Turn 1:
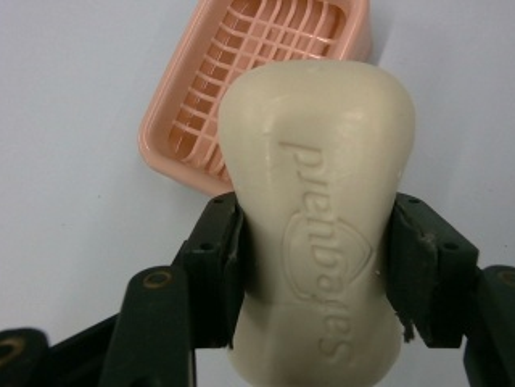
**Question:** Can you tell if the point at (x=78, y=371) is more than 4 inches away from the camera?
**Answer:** No

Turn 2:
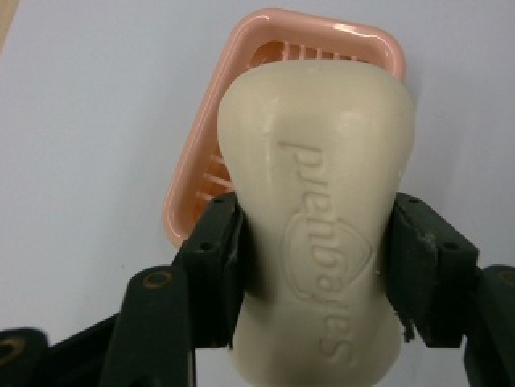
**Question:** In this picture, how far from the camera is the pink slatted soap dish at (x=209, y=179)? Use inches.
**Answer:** 7.1 inches

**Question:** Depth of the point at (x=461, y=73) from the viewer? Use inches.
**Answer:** 6.4 inches

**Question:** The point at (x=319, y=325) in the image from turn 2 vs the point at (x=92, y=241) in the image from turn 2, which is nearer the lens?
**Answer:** The point at (x=319, y=325) in the image from turn 2

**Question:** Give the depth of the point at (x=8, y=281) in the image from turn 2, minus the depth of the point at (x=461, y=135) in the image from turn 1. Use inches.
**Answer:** 3.0 inches

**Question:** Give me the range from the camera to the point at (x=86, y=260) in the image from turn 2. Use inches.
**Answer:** 8.7 inches

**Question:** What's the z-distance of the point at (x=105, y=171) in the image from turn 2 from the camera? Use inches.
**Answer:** 8.9 inches

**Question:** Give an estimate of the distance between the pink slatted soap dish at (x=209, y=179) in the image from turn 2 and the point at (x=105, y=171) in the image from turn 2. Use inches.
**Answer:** 3.4 inches

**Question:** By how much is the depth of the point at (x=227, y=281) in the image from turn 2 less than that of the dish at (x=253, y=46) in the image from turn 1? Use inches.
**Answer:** 4.5 inches

